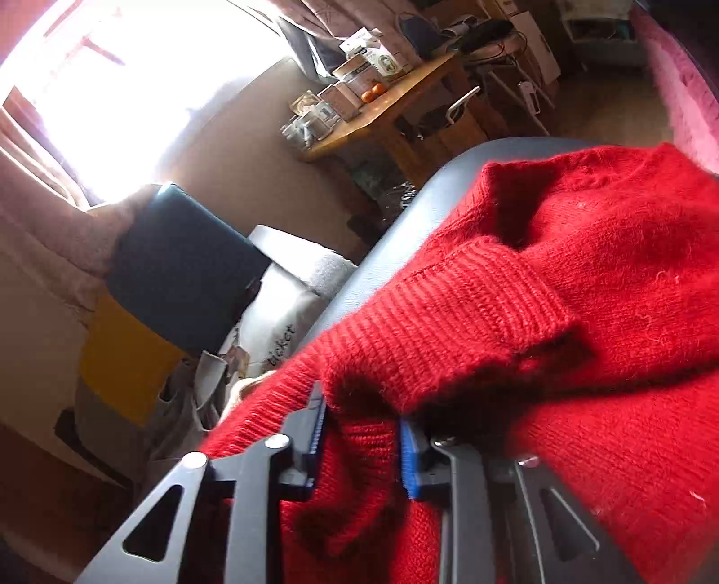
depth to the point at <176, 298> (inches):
27
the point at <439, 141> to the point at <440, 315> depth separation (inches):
23
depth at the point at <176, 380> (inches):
26
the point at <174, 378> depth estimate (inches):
26
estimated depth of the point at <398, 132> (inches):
24
